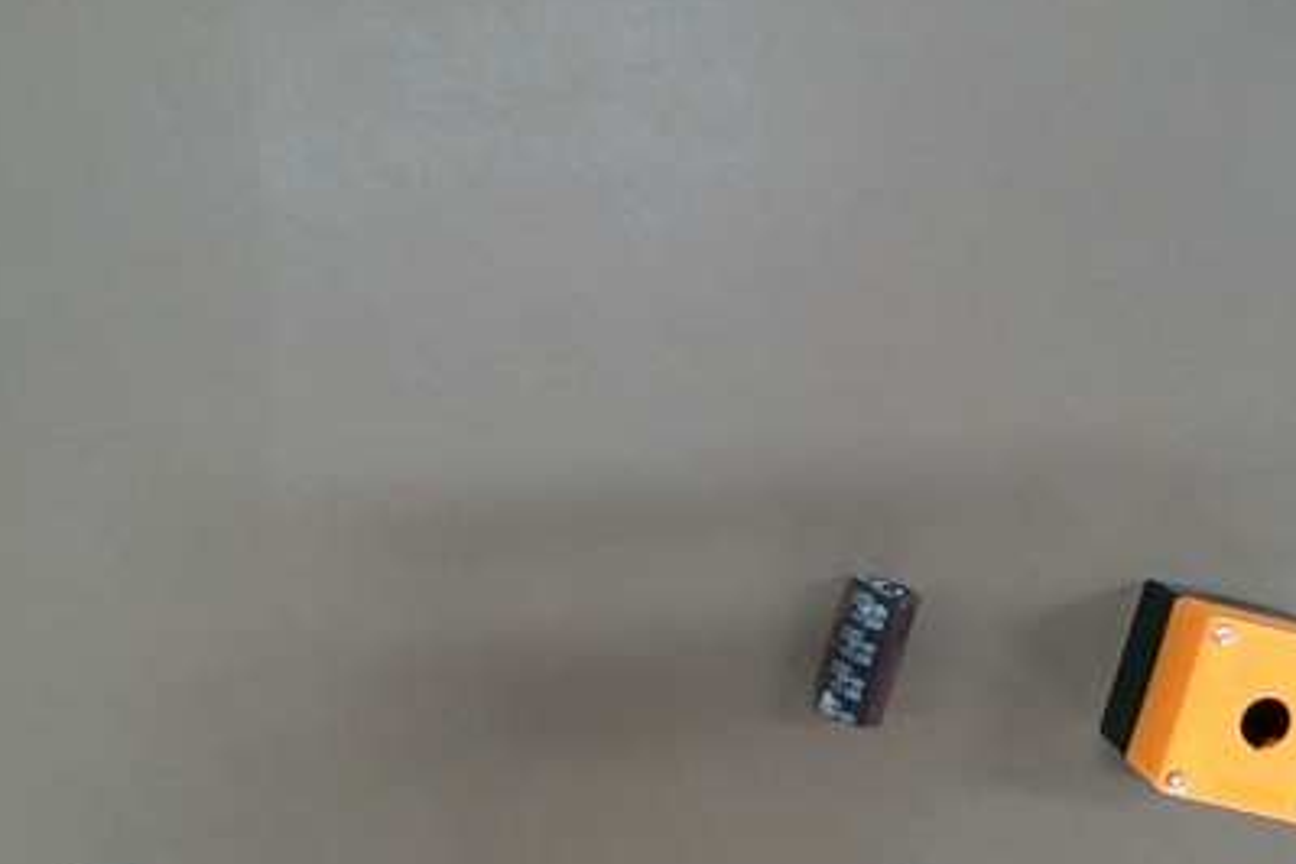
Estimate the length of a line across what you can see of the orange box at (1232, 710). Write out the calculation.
True size ≈ 8.2 cm
Opposite edges: (1205, 801), (1264, 609)
Apparent size = √((1264 − 1205)² + (801 − 609)²) = 201 px
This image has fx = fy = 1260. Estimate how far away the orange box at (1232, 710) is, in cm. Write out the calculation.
Distance from the camera = focal length × true size / apparent size = 1260 × 8.2 / 201 = 51.4 cm
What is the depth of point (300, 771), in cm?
57.6
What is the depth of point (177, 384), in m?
0.549
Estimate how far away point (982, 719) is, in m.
0.570
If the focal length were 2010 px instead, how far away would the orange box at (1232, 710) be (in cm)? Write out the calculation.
Distance from the camera = focal length × true size / apparent size = 2010 × 8.2 / 201 = 82.0 cm
